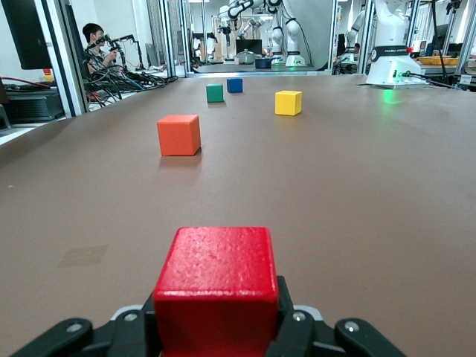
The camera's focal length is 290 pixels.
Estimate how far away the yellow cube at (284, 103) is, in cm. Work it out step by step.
Actual size: about 6.1 cm
Opposite edges: (275, 103), (301, 103)
Apparent size = 301 - 275 = 26 px
Depth = focal length * actual size / apparent size = 290 * 6.1 / 26 = 68.0 cm
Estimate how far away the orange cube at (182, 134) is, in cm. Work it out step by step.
Actual size: about 5.8 cm
Opposite edges: (159, 135), (199, 134)
Apparent size = sqrt((199 - 159)^2 + (135 - 134)^2) = 40 px
Depth = focal length * actual size / apparent size = 290 * 5.8 / 40 = 42.0 cm
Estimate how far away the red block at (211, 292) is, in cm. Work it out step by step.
Actual size: about 4.8 cm
Opposite edges: (154, 292), (277, 292)
Apparent size = 277 - 154 = 123 px
Depth = focal length * actual size / apparent size = 290 * 4.8 / 123 = 11.3 cm
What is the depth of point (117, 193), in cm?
30.6
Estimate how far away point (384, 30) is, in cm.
106.9
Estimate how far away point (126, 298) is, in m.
0.17
